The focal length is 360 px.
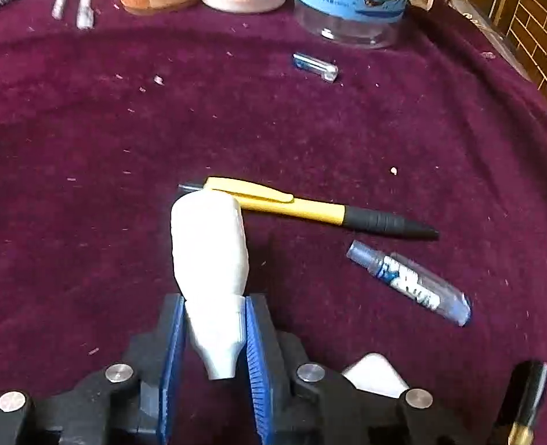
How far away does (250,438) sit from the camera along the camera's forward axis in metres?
0.119

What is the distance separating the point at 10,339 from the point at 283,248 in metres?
0.135

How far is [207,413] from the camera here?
123 mm

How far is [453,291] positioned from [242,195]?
0.112 m

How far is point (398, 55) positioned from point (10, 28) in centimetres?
40.5

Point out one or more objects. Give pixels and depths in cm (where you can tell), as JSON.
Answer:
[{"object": "gold band", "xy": [520, 437]}, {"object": "clear little spray tube", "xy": [411, 282]}, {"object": "yellow pen", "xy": [289, 206], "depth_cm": 16.9}, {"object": "small white bottle", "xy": [211, 261], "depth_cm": 11.6}]

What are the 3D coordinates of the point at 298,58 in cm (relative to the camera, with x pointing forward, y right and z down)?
(23.8, 2.1, -11.6)

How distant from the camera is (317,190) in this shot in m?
0.184

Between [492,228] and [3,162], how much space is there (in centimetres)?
30.2

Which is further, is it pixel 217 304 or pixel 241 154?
pixel 241 154

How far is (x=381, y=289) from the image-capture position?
6.21 inches

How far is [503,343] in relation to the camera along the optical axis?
0.147 m

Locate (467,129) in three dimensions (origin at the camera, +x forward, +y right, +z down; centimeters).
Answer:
(21.9, 13.9, -6.3)

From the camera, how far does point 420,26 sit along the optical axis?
0.891ft

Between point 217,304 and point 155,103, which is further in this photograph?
point 155,103

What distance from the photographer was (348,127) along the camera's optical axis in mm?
212

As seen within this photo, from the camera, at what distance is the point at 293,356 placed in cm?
8.5

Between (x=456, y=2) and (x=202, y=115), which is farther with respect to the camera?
(x=456, y=2)
